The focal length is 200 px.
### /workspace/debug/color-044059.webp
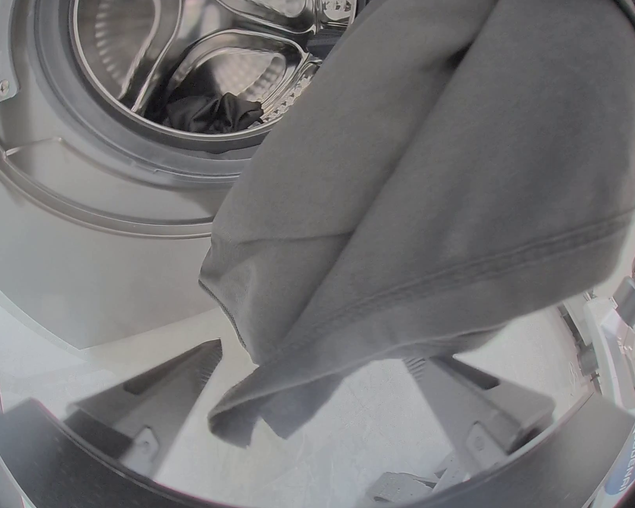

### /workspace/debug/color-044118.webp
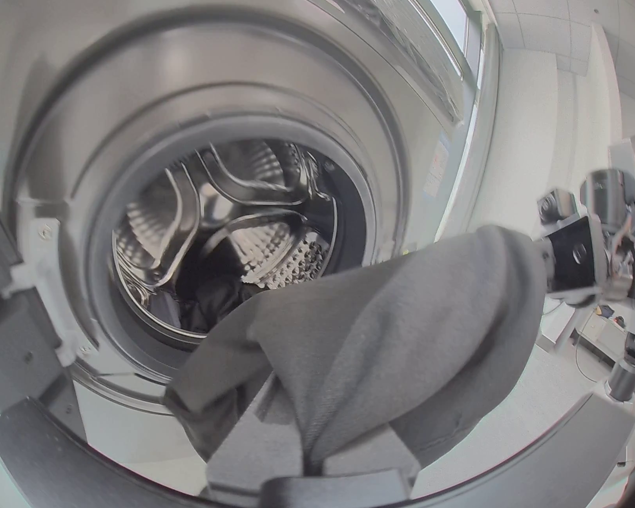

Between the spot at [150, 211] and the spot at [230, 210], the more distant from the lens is the spot at [230, 210].
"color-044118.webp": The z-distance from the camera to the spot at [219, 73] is 9.5 centimeters.
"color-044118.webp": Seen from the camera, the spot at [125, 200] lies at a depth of 9.5 centimeters.
